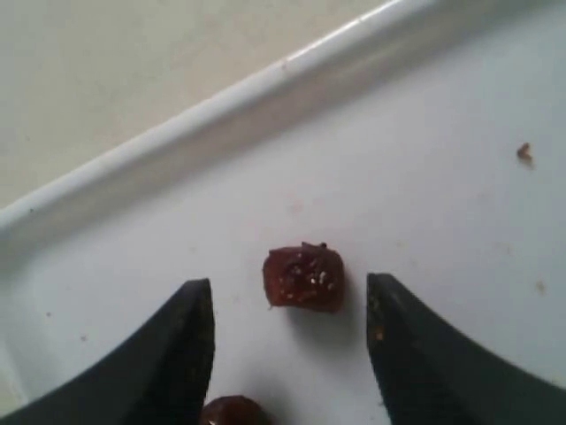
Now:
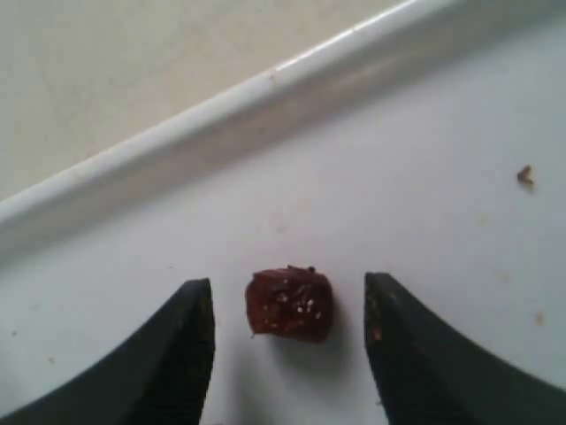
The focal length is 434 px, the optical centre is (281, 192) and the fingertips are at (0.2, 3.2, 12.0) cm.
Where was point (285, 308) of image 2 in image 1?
[299, 280]
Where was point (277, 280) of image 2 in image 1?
[291, 254]
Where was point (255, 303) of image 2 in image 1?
[271, 277]
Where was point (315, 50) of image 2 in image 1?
[324, 40]
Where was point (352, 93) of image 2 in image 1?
[359, 80]
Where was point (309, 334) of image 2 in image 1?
[322, 304]
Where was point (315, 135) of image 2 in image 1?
[324, 122]
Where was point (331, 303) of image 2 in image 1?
[341, 276]
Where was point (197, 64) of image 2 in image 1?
[214, 57]
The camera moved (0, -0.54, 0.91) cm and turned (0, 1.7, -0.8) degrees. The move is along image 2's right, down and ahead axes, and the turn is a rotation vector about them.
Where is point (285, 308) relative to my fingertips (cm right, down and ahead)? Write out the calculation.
Match in image 1: (299, 280)
Lens distortion: small
Corrected for the turn = (299, 280) rotated by (0, -1.7, 0.8) degrees = (285, 280)
Disparity in y = 280 - 308 = -28 px
Pixels from centre = 280 - 192 = 88 px
Depth = (focal length * move down - pixels from centre * move ahead) / disparity = (434 * (-0.54) - 88 * 0.91) / (-28) = (-234.36 - 80.08) / (-28) = -314.44 / (-28) = 11.2 cm
Right of the camera = (x - centre x) * depth / focal length = (285 - 281) * 11.2 / 434 = 0.1 cm
Down from the camera = (y - centre y) * depth / focal length = (308 - 192) * 11.2 / 434 = 3.0 cm
From the fingertips = (right, down, depth) - fingertips = (0.1, 3.0, 11.2) - (0.2, 3.2, 12.0) = (-0.1, -0.2, -0.8) cm
Between the fingers? yes
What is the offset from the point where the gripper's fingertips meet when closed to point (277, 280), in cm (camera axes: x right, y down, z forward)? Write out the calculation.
Match in image 1: (291, 254)
Lens distortion: small
Corrected for the turn = (291, 254) rotated by (0, -1.7, 0.8) degrees = (277, 254)
Disparity in y = 254 - 280 = -26 px
Pixels from centre = 254 - 192 = 62 px
Depth = (focal length * move down - pixels from centre * move ahead) / disparity = (434 * (-0.54) - 62 * 0.91) / (-26) = (-234.36 - 56.42) / (-26) = -290.78 / (-26) = 11.2 cm
Right of the camera = (x - centre x) * depth / focal length = (277 - 281) * 11.2 / 434 = -0.1 cm
Down from the camera = (y - centre y) * depth / focal length = (280 - 192) * 11.2 / 434 = 2.3 cm
From the fingertips = (right, down, depth) - fingertips = (-0.1, 2.3, 11.2) - (0.2, 3.2, 12.0) = (-0.3, -0.9, -0.8) cm
Between the fingers? maybe
